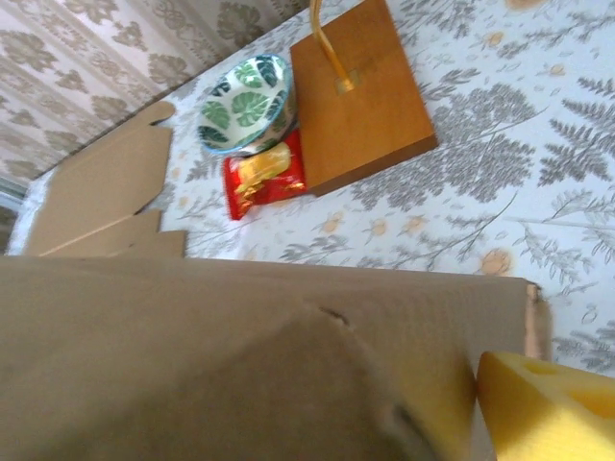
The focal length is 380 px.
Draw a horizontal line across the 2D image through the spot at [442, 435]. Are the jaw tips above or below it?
above

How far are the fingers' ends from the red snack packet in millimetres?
306

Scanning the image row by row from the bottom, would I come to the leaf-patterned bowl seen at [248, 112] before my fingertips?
no

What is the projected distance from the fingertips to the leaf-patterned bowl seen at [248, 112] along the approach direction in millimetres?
391

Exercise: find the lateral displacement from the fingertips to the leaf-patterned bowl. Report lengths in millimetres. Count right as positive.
-71

